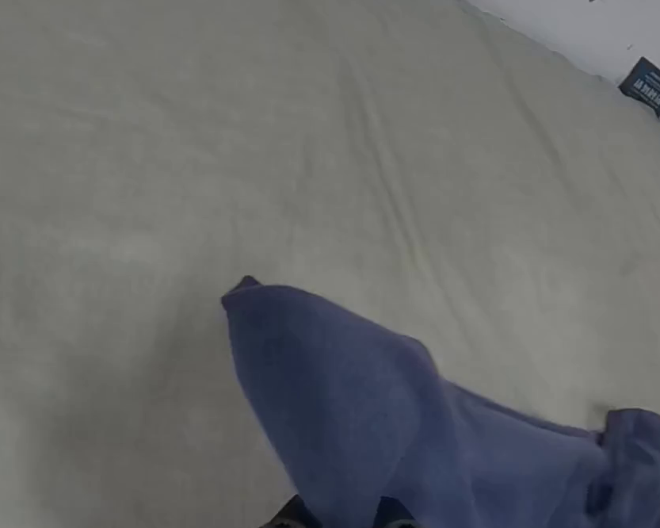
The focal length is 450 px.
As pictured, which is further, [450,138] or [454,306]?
[450,138]

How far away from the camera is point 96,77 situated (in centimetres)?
30.2

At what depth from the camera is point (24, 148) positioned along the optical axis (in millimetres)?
245

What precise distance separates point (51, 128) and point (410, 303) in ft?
0.86

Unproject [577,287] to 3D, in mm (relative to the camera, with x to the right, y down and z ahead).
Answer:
(210, 17, 346)

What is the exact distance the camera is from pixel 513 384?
0.26m

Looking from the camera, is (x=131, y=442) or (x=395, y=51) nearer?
(x=131, y=442)

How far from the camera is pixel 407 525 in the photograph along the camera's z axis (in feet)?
0.29

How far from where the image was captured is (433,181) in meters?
0.35

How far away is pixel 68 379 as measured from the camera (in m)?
0.18

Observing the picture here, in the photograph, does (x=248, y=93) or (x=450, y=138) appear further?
(x=450, y=138)

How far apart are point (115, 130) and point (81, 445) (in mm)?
204

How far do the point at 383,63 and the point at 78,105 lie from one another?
0.31 meters

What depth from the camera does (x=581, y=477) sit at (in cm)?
21.0

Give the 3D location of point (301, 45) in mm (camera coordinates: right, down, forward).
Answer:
(-30, -217, 418)

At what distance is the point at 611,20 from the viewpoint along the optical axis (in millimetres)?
894

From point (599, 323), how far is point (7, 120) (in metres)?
0.48

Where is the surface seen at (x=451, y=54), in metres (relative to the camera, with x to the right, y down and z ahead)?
(0.160, -0.288, 0.561)

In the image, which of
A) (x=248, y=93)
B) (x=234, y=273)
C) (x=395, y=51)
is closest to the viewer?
(x=234, y=273)

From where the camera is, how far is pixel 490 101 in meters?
0.50

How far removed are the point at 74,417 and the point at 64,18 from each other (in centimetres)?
36.5

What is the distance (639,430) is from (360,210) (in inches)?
9.57

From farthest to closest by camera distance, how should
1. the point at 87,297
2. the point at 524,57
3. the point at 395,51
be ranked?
the point at 524,57 → the point at 395,51 → the point at 87,297
